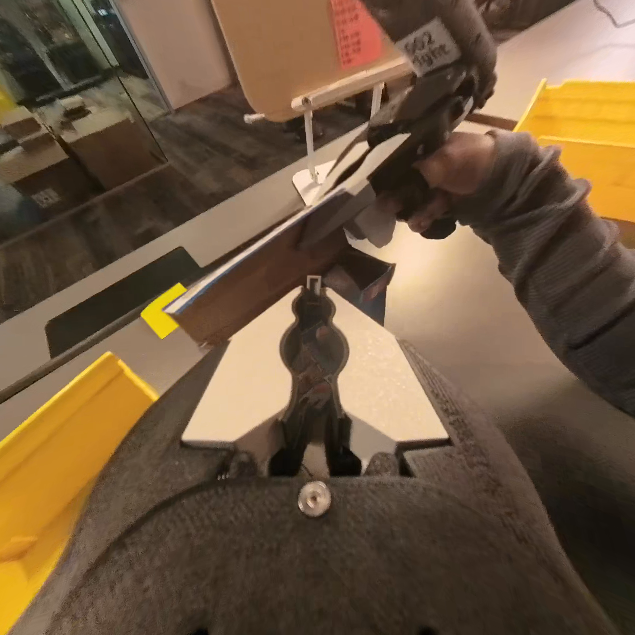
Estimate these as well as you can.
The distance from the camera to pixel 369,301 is 209 millimeters.
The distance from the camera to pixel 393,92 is 2494 millimeters.
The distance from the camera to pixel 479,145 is 192 millimeters.
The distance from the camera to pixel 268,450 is 69 millimeters.
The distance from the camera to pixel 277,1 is 344 millimeters.
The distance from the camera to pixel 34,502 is 259 millimeters.
